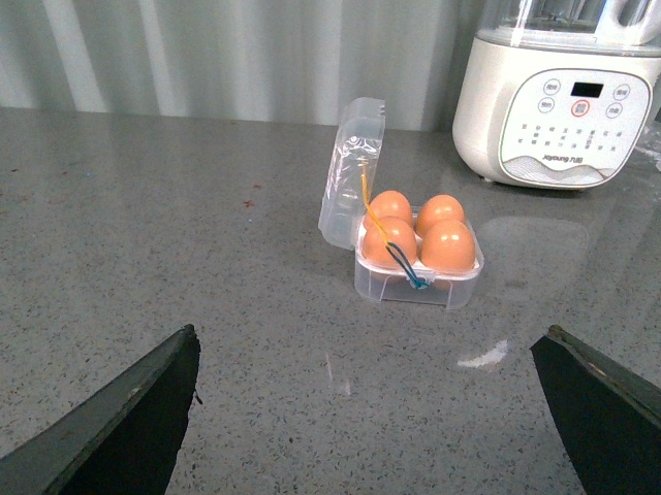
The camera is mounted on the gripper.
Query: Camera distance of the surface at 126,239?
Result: 38.4 cm.
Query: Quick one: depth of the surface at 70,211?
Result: 42.7 cm.
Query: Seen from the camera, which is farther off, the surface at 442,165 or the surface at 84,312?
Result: The surface at 442,165.
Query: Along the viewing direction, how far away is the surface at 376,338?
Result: 28.8 cm.
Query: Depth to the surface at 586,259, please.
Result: 39.7 cm.
